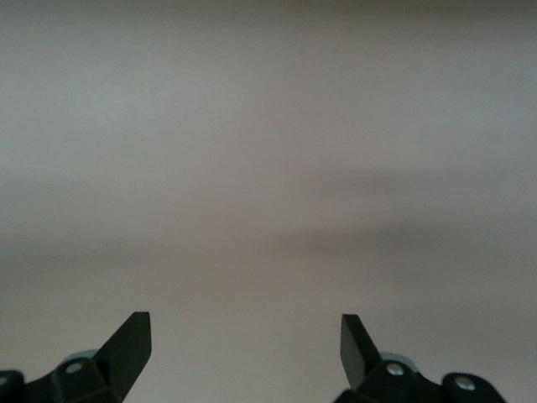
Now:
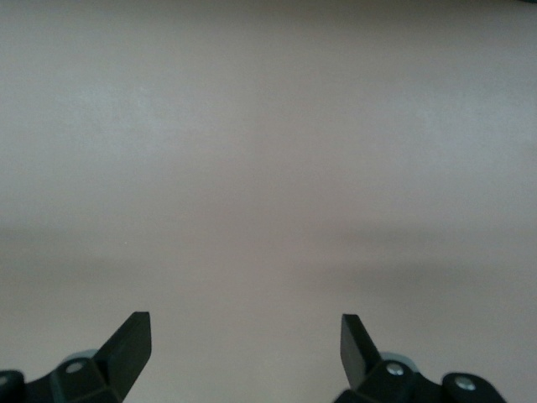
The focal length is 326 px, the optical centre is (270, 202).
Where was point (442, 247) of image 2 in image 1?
[524, 285]
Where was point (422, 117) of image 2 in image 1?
[506, 132]
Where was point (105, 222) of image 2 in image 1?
[120, 275]
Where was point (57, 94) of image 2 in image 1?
[47, 126]
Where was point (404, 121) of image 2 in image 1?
[482, 137]
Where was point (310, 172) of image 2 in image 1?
[364, 206]
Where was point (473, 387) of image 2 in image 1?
on the gripper
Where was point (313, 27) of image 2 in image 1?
[367, 22]
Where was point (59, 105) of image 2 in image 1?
[52, 139]
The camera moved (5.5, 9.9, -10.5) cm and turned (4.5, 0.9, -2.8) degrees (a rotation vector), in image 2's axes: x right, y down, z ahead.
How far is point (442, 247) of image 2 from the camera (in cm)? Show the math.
Match in image 1: (524, 285)
Lens distortion: small
Corrected for the turn = (524, 285) rotated by (-4.5, -0.9, 2.8) degrees = (517, 324)
Disparity in y = 324 - 247 = 77 px
Pixels from centre = 324 - 202 = 122 px
Depth = (focal length * move down - pixels from centre * move ahead) / disparity = (326 * 9.9 - 122 * (-10.5)) / 77 = (3227.4 - (-1281)) / 77 = 4508.4 / 77 = 58.6 cm
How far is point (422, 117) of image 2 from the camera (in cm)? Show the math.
Match in image 1: (506, 132)
Lens distortion: small
Corrected for the turn = (506, 132) rotated by (-4.5, -0.9, 2.8) degrees = (498, 170)
Disparity in x = 498 - 422 = 76 px
Pixels from centre = 498 - 270 = 228 px
Depth = (focal length * move right - pixels from centre * move ahead) / disparity = (326 * 5.5 - 228 * (-10.5)) / 76 = (1793 - (-2394)) / 76 = 4187 / 76 = 55.1 cm
